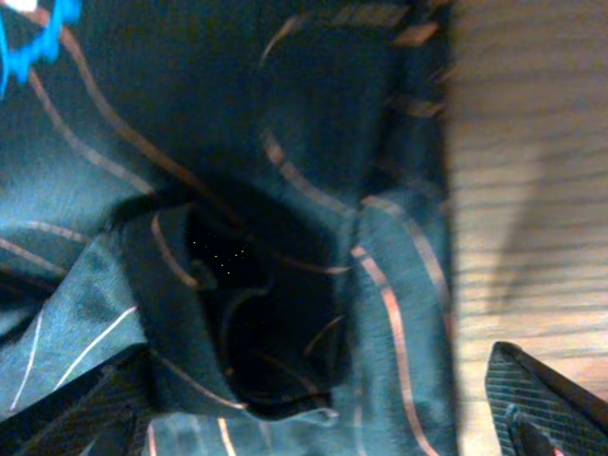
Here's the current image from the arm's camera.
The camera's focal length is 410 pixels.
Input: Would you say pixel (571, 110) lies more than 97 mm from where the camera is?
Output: no
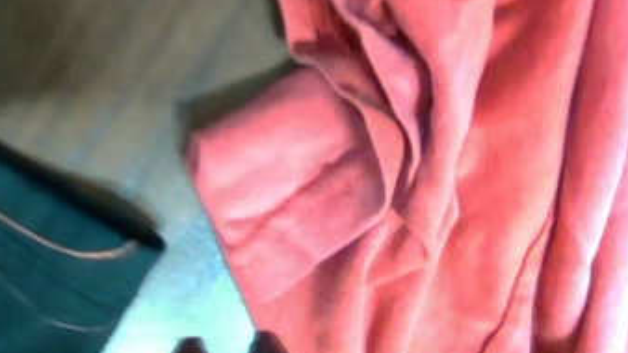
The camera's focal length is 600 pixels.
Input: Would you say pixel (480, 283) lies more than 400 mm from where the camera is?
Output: no
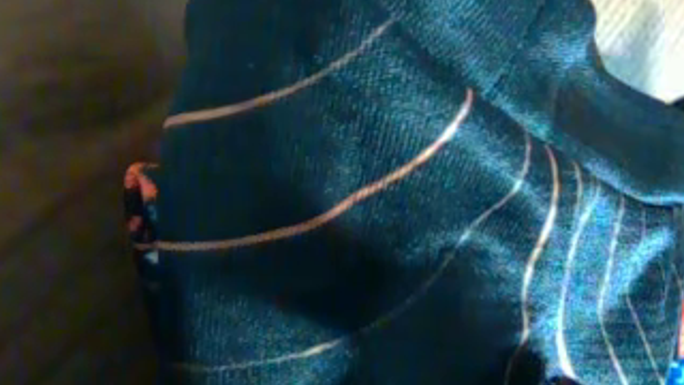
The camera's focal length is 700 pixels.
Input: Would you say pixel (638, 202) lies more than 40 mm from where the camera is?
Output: yes
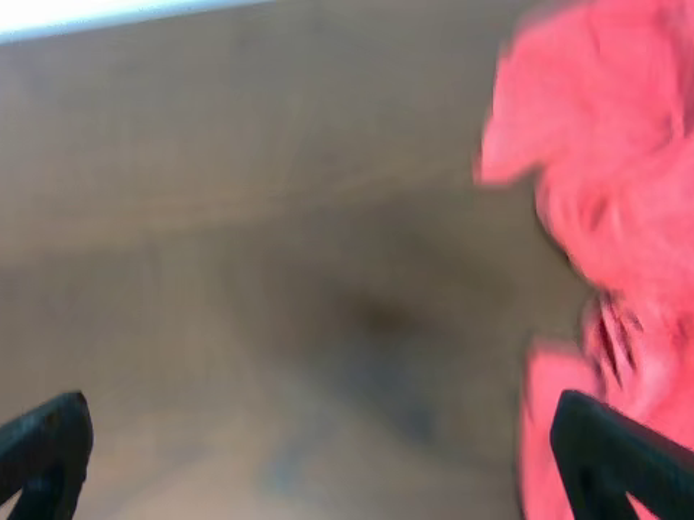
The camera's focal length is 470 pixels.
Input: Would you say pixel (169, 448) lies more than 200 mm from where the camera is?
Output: yes
